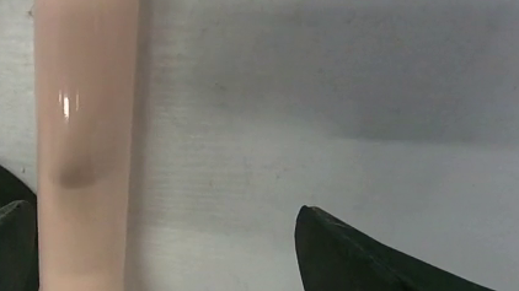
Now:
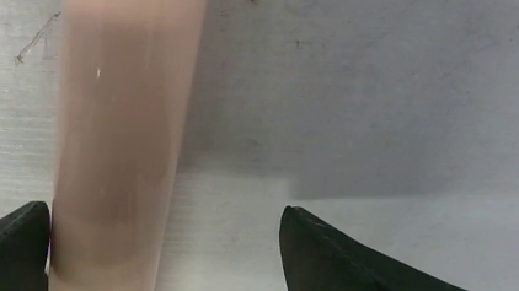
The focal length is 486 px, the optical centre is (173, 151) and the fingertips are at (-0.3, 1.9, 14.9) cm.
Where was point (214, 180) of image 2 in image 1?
[189, 122]
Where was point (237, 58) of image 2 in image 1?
[202, 11]
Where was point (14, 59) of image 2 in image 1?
[25, 13]
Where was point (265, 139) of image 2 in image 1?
[229, 83]
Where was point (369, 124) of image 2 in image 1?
[318, 69]
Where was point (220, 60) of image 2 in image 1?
[187, 14]
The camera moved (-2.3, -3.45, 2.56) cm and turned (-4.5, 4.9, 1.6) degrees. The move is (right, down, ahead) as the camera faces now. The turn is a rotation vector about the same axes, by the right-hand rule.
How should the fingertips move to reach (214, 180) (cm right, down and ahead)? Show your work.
In image 1: (189, 122)
Lens distortion: small
Corrected for the turn = (189, 122) rotated by (4.5, -4.9, -1.6) degrees = (146, 84)
Shift in y = 84 - 180 = -96 px
Pixels from centre = 84 - 151 = -67 px
Depth = (focal length * move down - pixels from centre * move ahead) / shift = (486 * (-3.45) - (-67) * 2.56) / (-96) = (-1676.7 - (-171.52)) / (-96) = -1505.18 / (-96) = 15.7 cm
Right of the camera = (x - centre x) * depth / focal length = (214 - 173) * 15.7 / 486 = 1.3 cm
Down from the camera = (y - centre y) * depth / focal length = (180 - 151) * 15.7 / 486 = 0.9 cm
Offset = (right, down, depth) - fingertips = (1.3, 0.9, 15.7) - (-0.3, 1.9, 14.9) = (1.6, -1.0, 0.8) cm
Would the fingertips close on that exact spot? maybe
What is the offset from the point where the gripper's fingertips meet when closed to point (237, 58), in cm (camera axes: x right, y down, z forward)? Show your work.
In image 1: (202, 11)
Lens distortion: small
Corrected for the turn = (202, 11) rotated by (4.5, -4.9, -1.6) degrees = (156, -31)
Shift in y = -31 - 58 = -89 px
Pixels from centre = -31 - 151 = -182 px
Depth = (focal length * move down - pixels from centre * move ahead) / shift = (486 * (-3.45) - (-182) * 2.56) / (-89) = (-1676.7 - (-465.92)) / (-89) = -1210.78 / (-89) = 13.6 cm
Right of the camera = (x - centre x) * depth / focal length = (237 - 173) * 13.6 / 486 = 1.8 cm
Down from the camera = (y - centre y) * depth / focal length = (58 - 151) * 13.6 / 486 = -2.6 cm
Offset = (right, down, depth) - fingertips = (1.8, -2.6, 13.6) - (-0.3, 1.9, 14.9) = (2.1, -4.5, -1.3) cm
Would the fingertips close on that exact spot? no
